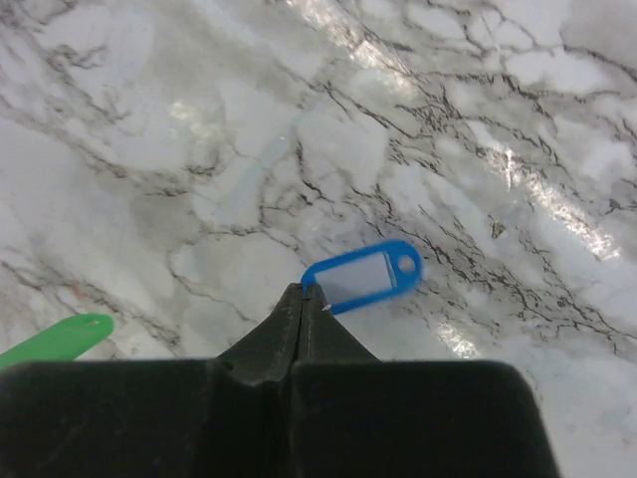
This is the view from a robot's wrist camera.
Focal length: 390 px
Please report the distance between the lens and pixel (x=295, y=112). 6.8 inches
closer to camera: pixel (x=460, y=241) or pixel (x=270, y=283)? Pixel (x=460, y=241)
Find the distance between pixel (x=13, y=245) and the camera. 9.2 inches
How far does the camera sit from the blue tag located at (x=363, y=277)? 7.0 inches
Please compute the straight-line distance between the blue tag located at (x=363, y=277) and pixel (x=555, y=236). 3.2 inches
